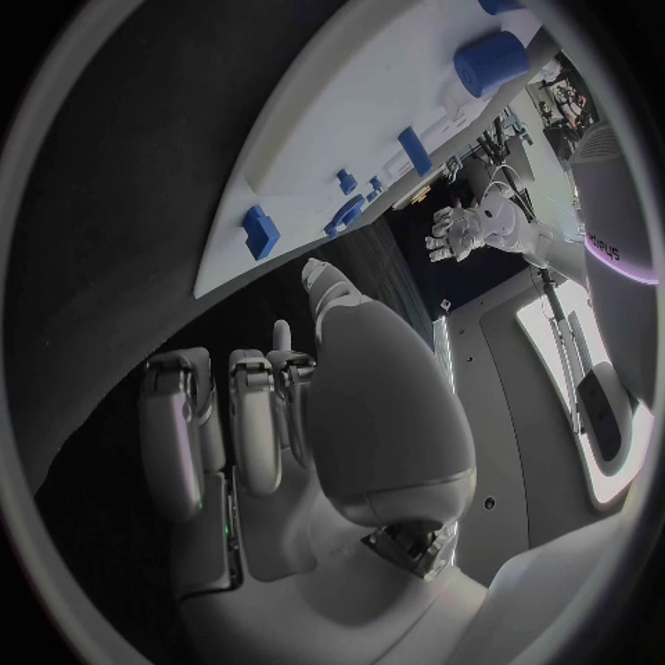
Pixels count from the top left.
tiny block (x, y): column 261, row 229
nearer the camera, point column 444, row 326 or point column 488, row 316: Point column 488, row 316
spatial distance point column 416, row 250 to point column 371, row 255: 1.7 metres
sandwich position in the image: Can't see any sandwich
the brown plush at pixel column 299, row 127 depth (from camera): Not in the image
